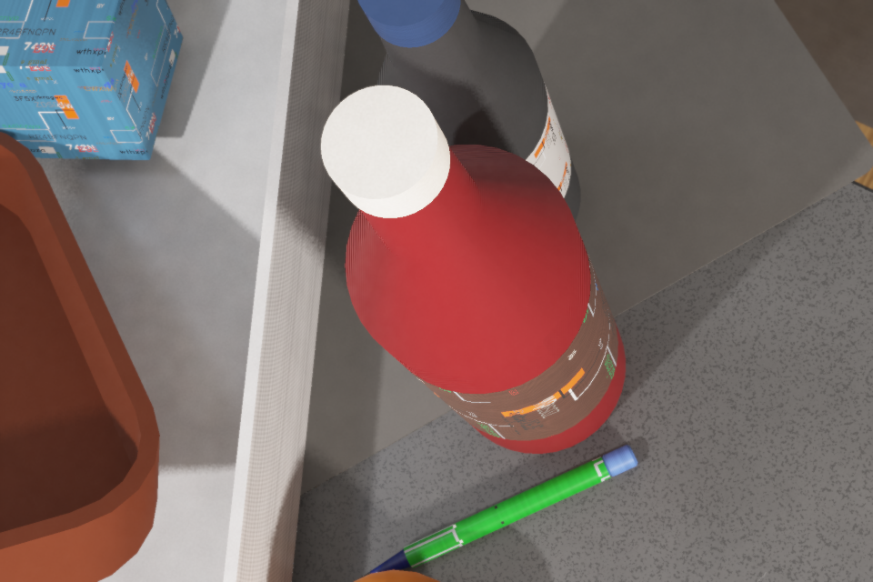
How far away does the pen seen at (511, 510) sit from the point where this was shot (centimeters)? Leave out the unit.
66.4
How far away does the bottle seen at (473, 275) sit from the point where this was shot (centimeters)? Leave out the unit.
46.2
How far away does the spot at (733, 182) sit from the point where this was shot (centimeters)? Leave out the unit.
68.7
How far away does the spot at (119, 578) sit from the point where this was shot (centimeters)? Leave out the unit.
69.6
